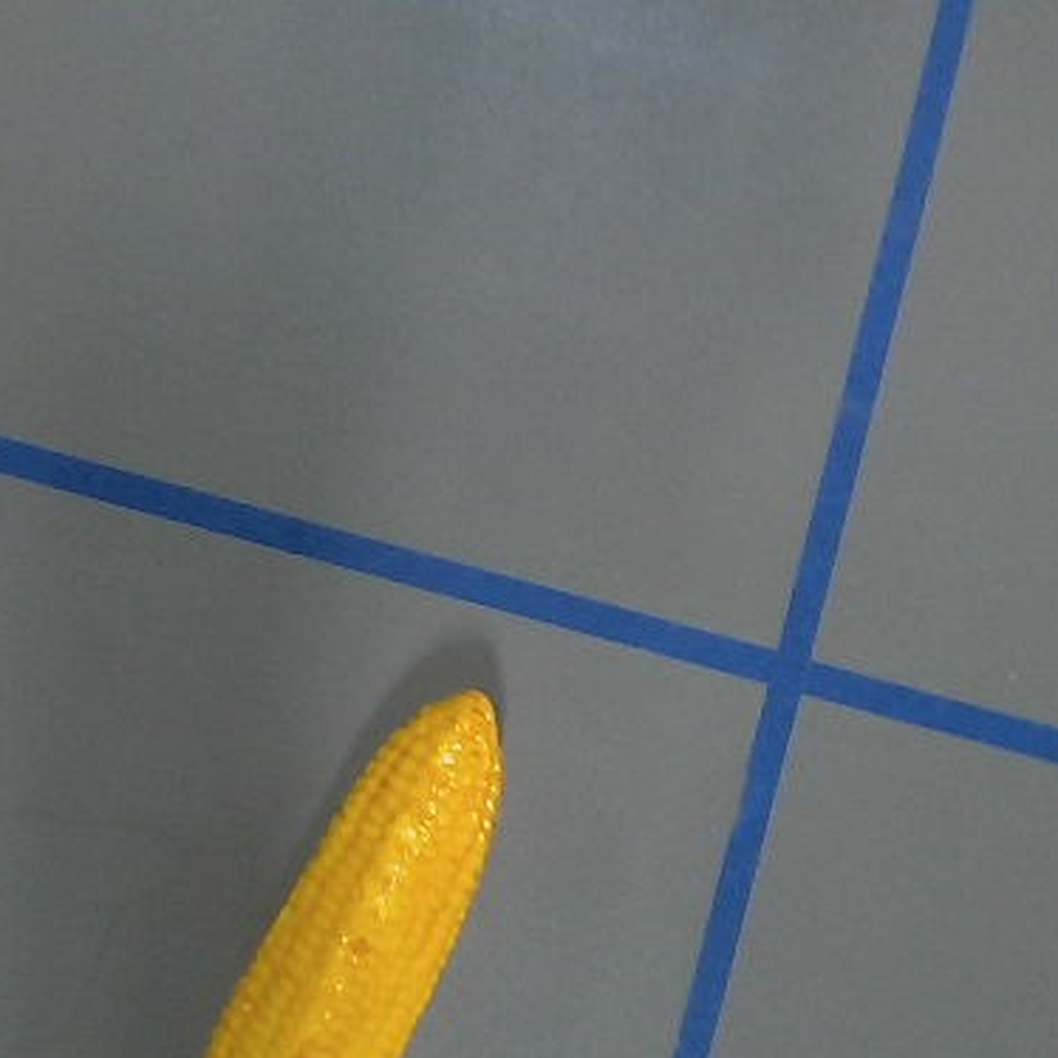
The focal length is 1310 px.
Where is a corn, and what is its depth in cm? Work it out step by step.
Position in the image: (321, 1019)
Opposite edges: (293, 889), (445, 960)
Apparent size = sqrt((445 - 293)^2 + (960 - 889)^2) = 168 px
Physical size ≈ 4.3 cm
Depth = focal length * physical size / apparent size = 1310 * 4.3 / 168 = 33.5 cm
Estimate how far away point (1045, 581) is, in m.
0.385
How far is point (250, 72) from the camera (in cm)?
37.8
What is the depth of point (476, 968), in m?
0.373
